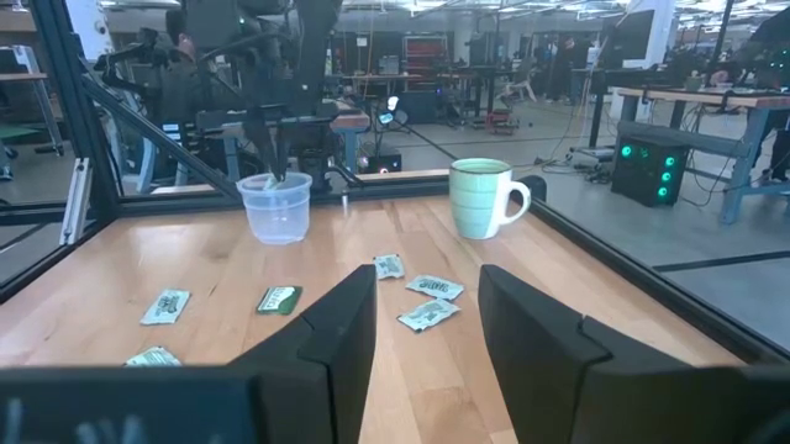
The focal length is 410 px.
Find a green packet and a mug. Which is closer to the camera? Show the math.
Green packet: at (280, 296), depth ≈ 45.4 cm
Mug: at (482, 176), depth ≈ 54.4 cm
Compare the depths: 45.4 < 54.4
Answer: green packet
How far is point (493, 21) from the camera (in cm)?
449.3
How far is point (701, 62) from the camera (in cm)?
295.3
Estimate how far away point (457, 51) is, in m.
4.56
